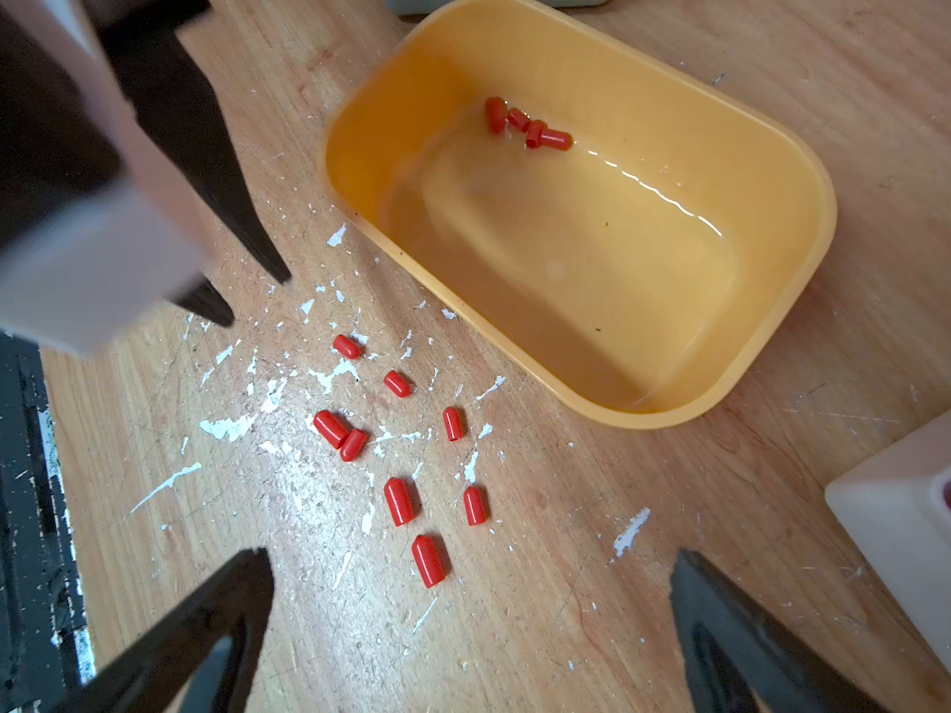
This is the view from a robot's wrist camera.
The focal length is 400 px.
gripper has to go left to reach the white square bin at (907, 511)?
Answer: No
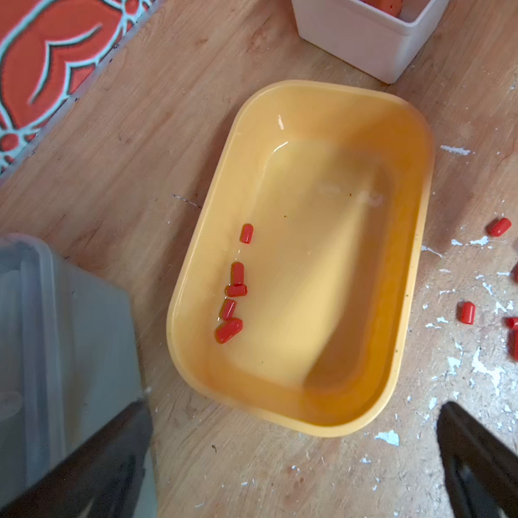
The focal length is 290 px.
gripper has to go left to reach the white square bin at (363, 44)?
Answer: No
